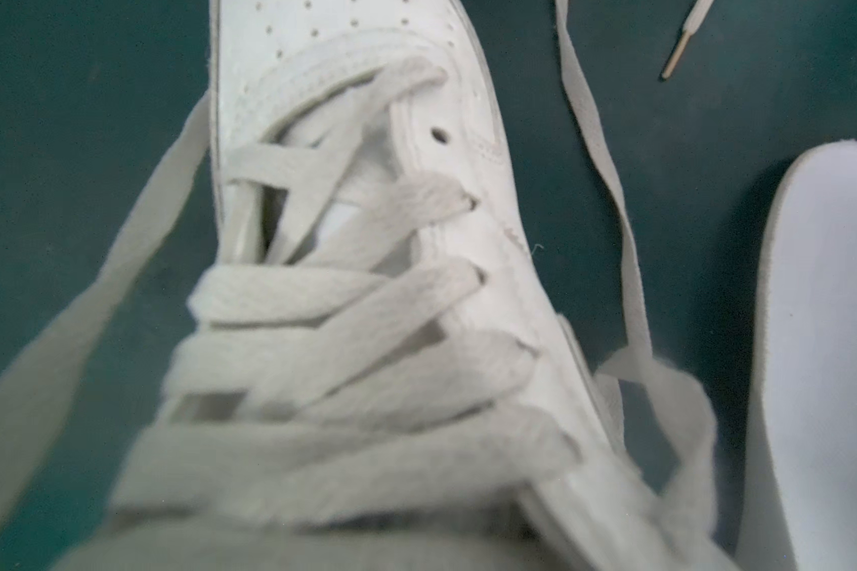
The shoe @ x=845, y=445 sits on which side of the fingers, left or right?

right

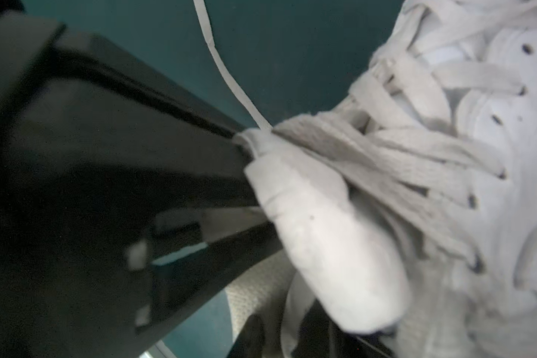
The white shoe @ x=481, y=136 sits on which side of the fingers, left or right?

right

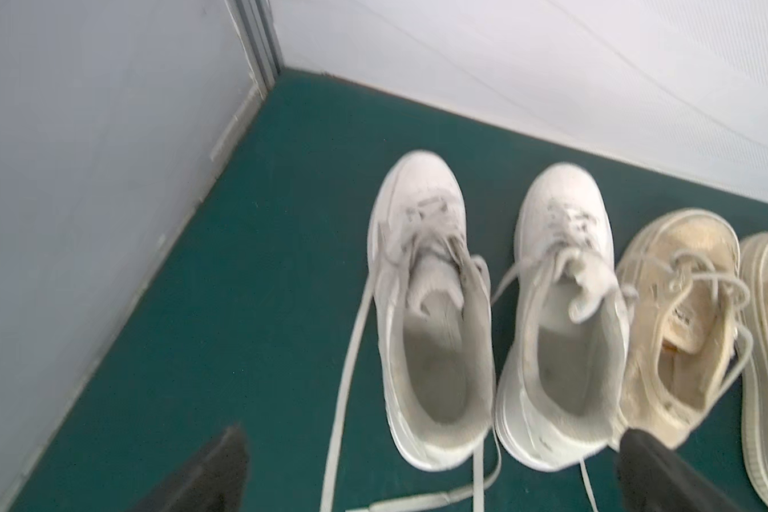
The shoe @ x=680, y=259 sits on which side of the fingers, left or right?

right

